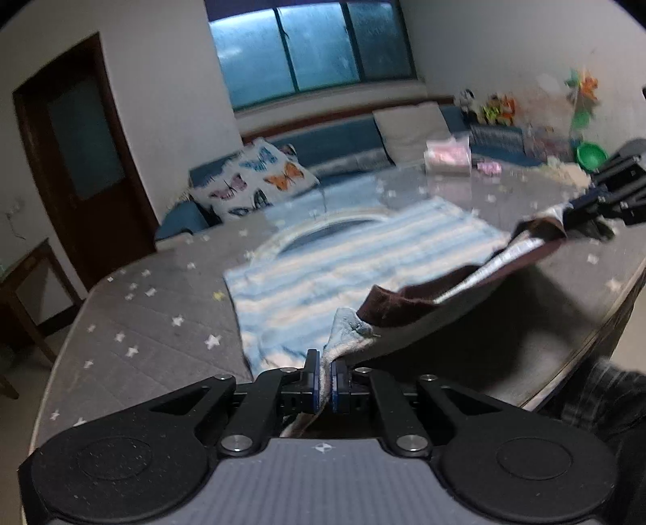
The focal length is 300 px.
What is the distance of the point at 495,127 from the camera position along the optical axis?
184.7 cm

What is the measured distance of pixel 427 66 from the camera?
93.18 inches

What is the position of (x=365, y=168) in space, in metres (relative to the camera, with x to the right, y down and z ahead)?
(0.291, -0.826, 2.026)

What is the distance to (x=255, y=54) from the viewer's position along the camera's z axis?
210.1 cm

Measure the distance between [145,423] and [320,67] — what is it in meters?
3.11

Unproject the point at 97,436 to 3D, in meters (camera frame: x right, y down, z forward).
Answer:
(-0.055, 0.037, 0.050)

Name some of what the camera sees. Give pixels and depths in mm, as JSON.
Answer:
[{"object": "butterfly pillow", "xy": [259, 182], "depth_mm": 1589}, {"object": "brown collar", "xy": [407, 307], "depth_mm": 147}, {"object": "grey star-patterned table", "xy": [154, 307], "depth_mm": 463}]

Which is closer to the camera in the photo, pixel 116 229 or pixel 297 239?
pixel 297 239

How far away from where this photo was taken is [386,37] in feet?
7.56

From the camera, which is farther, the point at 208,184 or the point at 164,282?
the point at 208,184

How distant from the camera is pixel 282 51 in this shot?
2.15m

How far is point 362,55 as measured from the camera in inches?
93.04

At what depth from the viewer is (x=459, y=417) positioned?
0.07 m

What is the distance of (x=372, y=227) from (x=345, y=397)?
1.451 feet

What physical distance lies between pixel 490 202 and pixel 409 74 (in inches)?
118.07

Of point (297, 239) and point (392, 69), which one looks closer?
point (297, 239)

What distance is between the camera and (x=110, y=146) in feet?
5.55

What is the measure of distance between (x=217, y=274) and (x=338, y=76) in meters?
2.81
